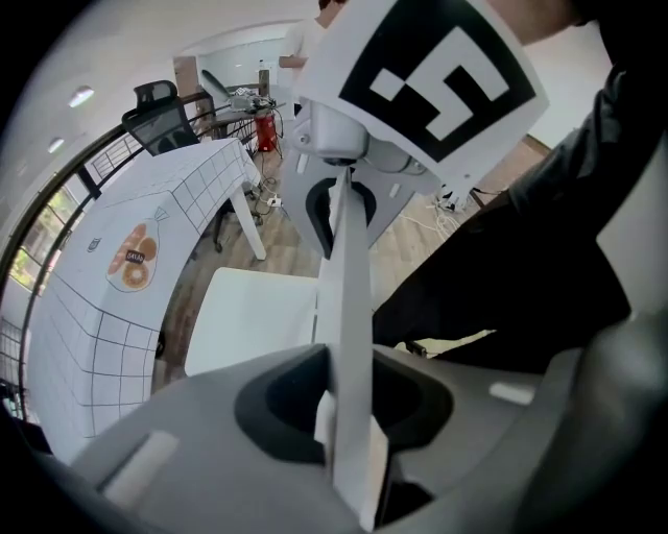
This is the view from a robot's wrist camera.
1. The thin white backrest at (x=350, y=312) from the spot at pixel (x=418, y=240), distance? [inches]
54.7 inches.
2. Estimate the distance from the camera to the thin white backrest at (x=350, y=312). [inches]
3.6 inches.
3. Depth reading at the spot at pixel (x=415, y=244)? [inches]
48.9 inches.
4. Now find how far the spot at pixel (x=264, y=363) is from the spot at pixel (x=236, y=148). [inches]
27.7 inches.
